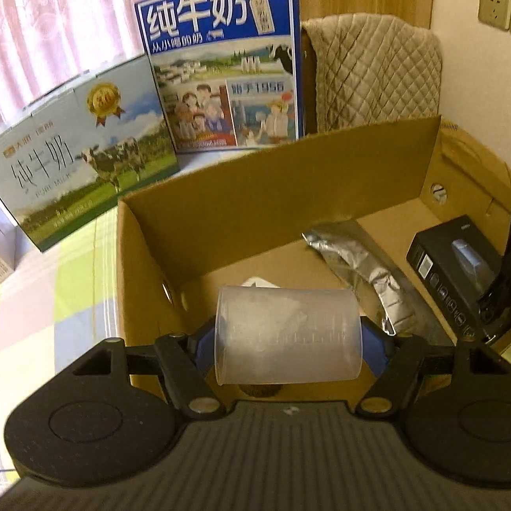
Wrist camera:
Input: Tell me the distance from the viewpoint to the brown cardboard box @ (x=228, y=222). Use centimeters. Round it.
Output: Approximately 26 centimeters.
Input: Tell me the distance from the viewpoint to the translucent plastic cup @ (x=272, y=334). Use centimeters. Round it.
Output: Approximately 13 centimeters.
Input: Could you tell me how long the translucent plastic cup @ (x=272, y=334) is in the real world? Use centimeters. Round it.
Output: Approximately 7 centimeters.
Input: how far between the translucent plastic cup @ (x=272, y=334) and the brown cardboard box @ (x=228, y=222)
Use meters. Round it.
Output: Approximately 0.16 meters.
